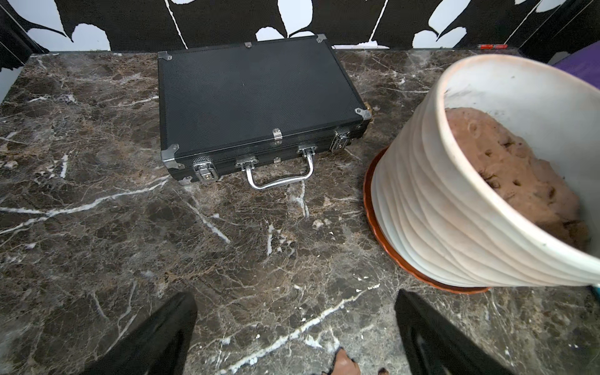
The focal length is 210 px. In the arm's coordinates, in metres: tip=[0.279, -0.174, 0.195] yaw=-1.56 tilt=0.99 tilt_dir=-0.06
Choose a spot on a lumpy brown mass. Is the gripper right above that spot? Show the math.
Lumpy brown mass: pixel (523, 178)
Where the gripper would land: (278, 305)
Offset right in the picture ≈ 0.247 m
Offset up in the picture ≈ 0.106 m
Picture right, in the arm's axes = (cos(yaw), sin(yaw)) = (cos(-1.56), sin(-1.56)) = (0.011, -1.000)
Picture up, in the arm's axes = (-sin(yaw), cos(yaw)) = (1.000, 0.011)
Move = offset right × picture right + offset up × picture up = 0.247 × (0.011, -1.000) + 0.106 × (1.000, 0.011) = (0.109, -0.246) m
Target = tip + move = (0.279, -0.174) + (0.109, -0.246) = (0.388, -0.420) m
Distance to move = √(0.109² + (-0.246)²) = 0.269 m
Lined up (within 0.02 m)? 0.269 ≥ 0.02, so no
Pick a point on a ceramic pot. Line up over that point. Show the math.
Ceramic pot: pixel (448, 224)
Where the gripper would land: (278, 305)
Offset right in the picture ≈ 0.128 m
Offset up in the picture ≈ 0.051 m
Picture right, in the arm's axes = (cos(yaw), sin(yaw)) = (cos(-1.56), sin(-1.56)) = (0.011, -1.000)
Picture up, in the arm's axes = (-sin(yaw), cos(yaw)) = (1.000, 0.011)
Move = offset right × picture right + offset up × picture up = 0.128 × (0.011, -1.000) + 0.051 × (1.000, 0.011) = (0.052, -0.127) m
Target = tip + move = (0.279, -0.174) + (0.052, -0.127) = (0.331, -0.301) m
Distance to move = √(0.052² + (-0.127)²) = 0.137 m
Lined up already (within 0.02 m)? 0.137 ≥ 0.02, so no
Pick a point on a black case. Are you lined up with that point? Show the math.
Black case: pixel (259, 102)
Where the gripper would land: (278, 305)
Offset right in the picture ≈ -0.039 m
Offset up in the picture ≈ 0.246 m
Picture right, in the arm's axes = (cos(yaw), sin(yaw)) = (cos(-1.56), sin(-1.56)) = (0.011, -1.000)
Picture up, in the arm's axes = (-sin(yaw), cos(yaw)) = (1.000, 0.011)
Move = offset right × picture right + offset up × picture up = -0.039 × (0.011, -1.000) + 0.246 × (1.000, 0.011) = (0.246, 0.042) m
Target = tip + move = (0.279, -0.174) + (0.246, 0.042) = (0.525, -0.132) m
Distance to move = √(0.246² + 0.042²) = 0.250 m
Lined up (within 0.02 m)? 0.250 ≥ 0.02, so no
